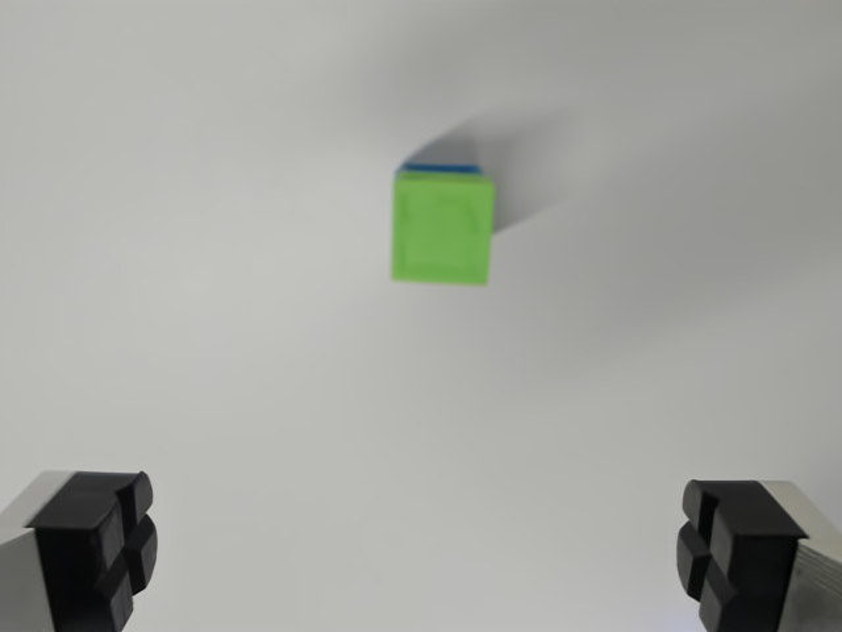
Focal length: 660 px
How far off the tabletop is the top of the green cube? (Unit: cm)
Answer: 10.7
